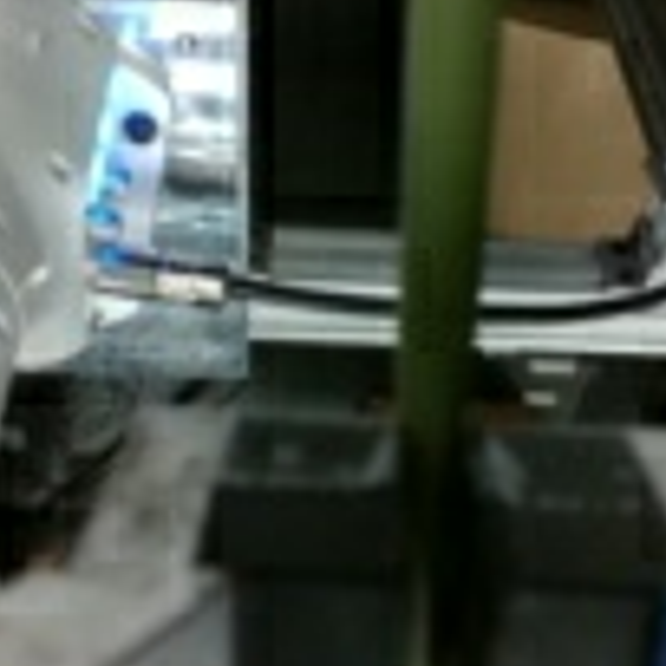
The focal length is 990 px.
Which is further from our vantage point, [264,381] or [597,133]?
[264,381]

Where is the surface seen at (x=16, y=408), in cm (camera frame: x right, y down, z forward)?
(-54.8, 13.1, 175.8)

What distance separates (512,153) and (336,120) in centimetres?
54.4

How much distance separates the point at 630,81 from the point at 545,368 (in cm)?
99.5

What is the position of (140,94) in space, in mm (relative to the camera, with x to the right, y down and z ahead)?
(-85, -106, 450)

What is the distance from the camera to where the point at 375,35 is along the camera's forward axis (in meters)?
1.631

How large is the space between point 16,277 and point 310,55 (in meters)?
1.359

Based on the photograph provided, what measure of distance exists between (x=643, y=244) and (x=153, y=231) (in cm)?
29.1

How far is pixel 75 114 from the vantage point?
0.403 m

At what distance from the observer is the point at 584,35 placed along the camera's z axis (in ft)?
3.688

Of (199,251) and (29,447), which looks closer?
(199,251)

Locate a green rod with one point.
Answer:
(447, 264)

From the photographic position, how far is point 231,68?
45.6cm

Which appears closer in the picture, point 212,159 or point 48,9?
point 48,9

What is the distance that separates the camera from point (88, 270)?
45.5 cm

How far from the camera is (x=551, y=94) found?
1.155 metres

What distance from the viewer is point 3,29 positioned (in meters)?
0.396

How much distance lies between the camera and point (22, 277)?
367mm
